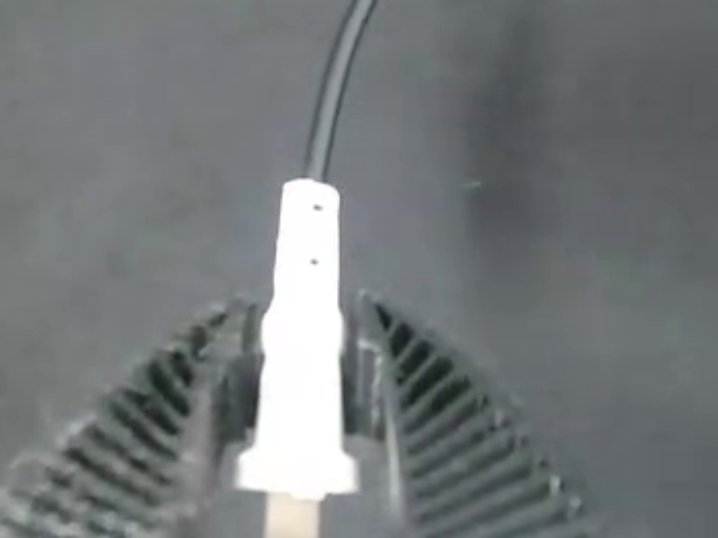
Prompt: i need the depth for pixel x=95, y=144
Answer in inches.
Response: about 7 in

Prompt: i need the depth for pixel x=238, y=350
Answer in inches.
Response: about 5 in

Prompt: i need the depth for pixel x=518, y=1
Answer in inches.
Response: about 6 in

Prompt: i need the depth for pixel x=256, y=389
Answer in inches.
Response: about 5 in

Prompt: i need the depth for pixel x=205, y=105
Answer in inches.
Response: about 7 in

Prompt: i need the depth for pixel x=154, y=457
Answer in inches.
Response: about 4 in

